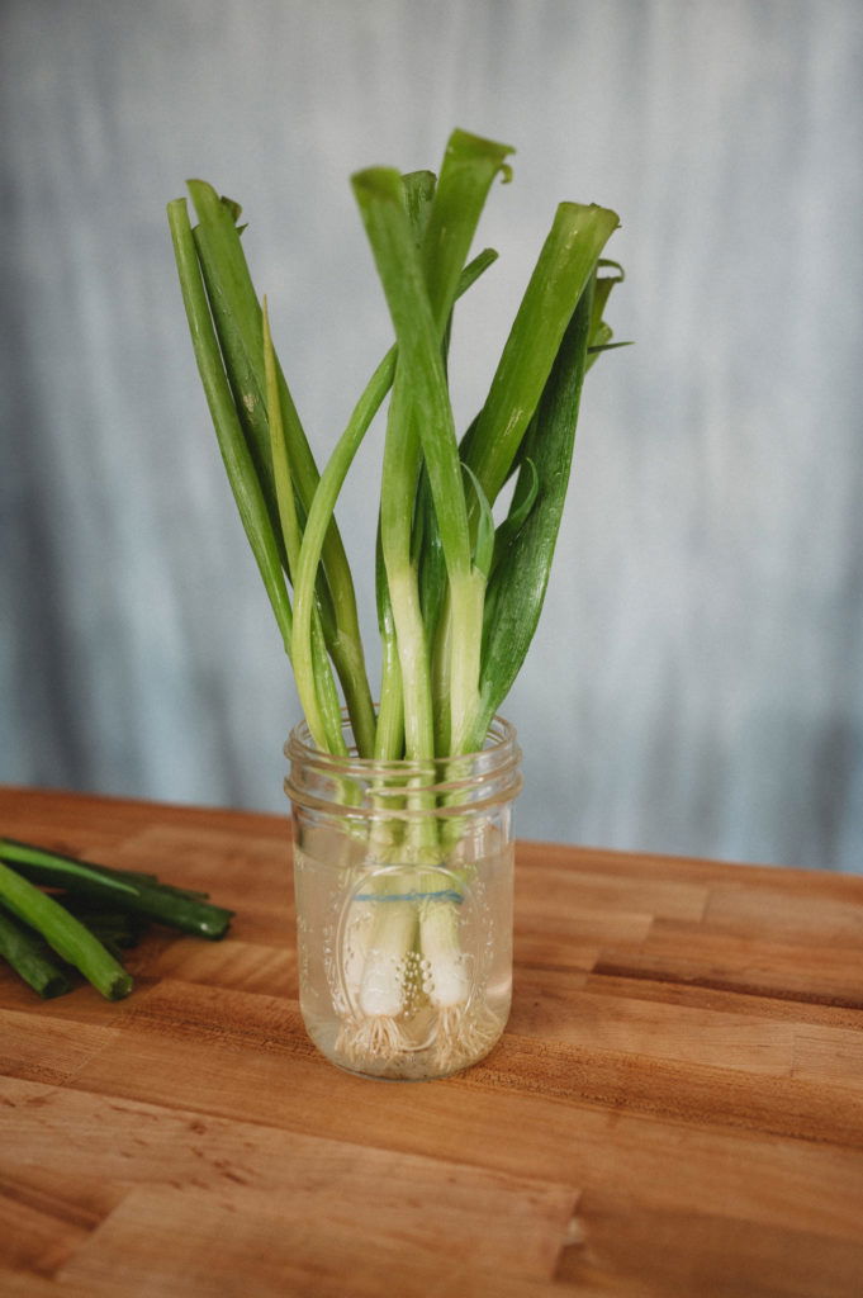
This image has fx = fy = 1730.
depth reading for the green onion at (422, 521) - 55.1 cm
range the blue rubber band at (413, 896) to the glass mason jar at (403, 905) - 0.4 cm
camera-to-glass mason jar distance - 52.9 cm
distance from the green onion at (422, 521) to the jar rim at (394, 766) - 8.1 cm
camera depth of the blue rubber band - 52.9 cm
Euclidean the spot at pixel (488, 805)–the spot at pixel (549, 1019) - 8.7 cm
